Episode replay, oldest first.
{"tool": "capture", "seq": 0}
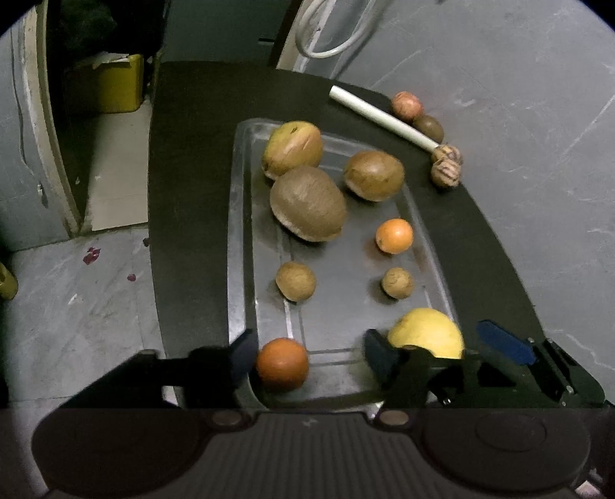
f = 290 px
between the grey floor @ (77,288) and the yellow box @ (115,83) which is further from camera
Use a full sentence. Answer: Between the grey floor @ (77,288) and the yellow box @ (115,83), the object deeper in the scene is the yellow box.
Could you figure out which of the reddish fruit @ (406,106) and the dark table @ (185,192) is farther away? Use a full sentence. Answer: When the reddish fruit @ (406,106) and the dark table @ (185,192) are compared by camera distance, the farther is the reddish fruit.
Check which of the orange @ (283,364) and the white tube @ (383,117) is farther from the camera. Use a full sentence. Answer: Between the orange @ (283,364) and the white tube @ (383,117), the one lying at greater depth is the white tube.
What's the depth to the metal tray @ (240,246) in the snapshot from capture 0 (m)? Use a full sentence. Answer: The distance between the lens and the metal tray @ (240,246) in the snapshot from capture 0 is 0.195 meters.
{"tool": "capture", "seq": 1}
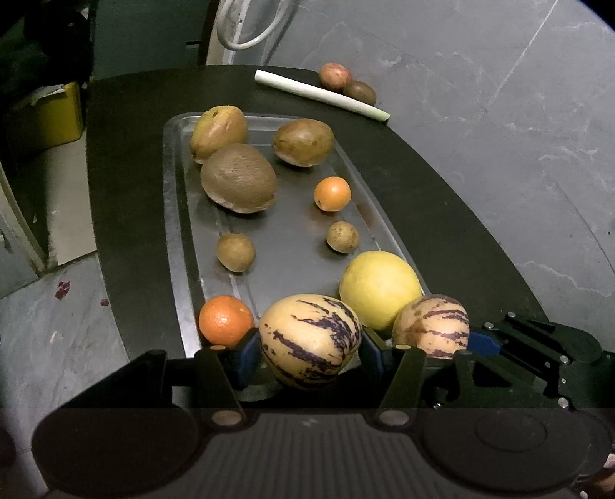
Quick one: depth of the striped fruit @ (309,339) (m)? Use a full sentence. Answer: Measured from the camera, the striped fruit @ (309,339) is 0.125 meters away.
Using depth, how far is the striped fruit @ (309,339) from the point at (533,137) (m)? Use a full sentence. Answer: In the real scene, the striped fruit @ (309,339) and the point at (533,137) are separated by 0.411 meters, point to point.
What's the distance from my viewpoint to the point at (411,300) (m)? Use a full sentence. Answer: The camera sees the point at (411,300) at a depth of 0.177 meters.
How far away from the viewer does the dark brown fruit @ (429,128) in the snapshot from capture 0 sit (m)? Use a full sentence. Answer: Relative to the camera, the dark brown fruit @ (429,128) in the snapshot from capture 0 sits at a depth of 0.427 meters.
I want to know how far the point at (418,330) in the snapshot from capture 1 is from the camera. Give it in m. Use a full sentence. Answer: The point at (418,330) in the snapshot from capture 1 appears at a camera distance of 0.146 meters.
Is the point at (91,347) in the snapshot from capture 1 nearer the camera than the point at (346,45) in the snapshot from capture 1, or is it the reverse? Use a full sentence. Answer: Of the two, the point at (91,347) in the snapshot from capture 1 and the point at (346,45) in the snapshot from capture 1, the one nearest the camera is the point at (346,45) in the snapshot from capture 1.
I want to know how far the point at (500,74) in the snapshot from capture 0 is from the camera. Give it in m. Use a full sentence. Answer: The depth of the point at (500,74) in the snapshot from capture 0 is 0.315 meters.
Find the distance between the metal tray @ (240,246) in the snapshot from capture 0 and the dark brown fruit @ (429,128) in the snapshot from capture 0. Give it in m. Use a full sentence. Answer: The vector from the metal tray @ (240,246) in the snapshot from capture 0 to the dark brown fruit @ (429,128) in the snapshot from capture 0 has a length of 0.412 meters.
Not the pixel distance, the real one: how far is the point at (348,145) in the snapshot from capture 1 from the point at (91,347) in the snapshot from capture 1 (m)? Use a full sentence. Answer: A straight line from the point at (348,145) in the snapshot from capture 1 to the point at (91,347) in the snapshot from capture 1 would be 0.924 meters long.
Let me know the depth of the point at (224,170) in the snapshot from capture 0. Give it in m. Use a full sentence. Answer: The picture puts the point at (224,170) in the snapshot from capture 0 at a depth of 0.249 meters.
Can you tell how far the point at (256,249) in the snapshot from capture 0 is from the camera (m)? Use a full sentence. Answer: Looking through the camera, the point at (256,249) in the snapshot from capture 0 is about 0.217 meters away.
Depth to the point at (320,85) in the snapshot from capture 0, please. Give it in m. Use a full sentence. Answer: Relative to the camera, the point at (320,85) in the snapshot from capture 0 sits at a depth of 0.423 meters.
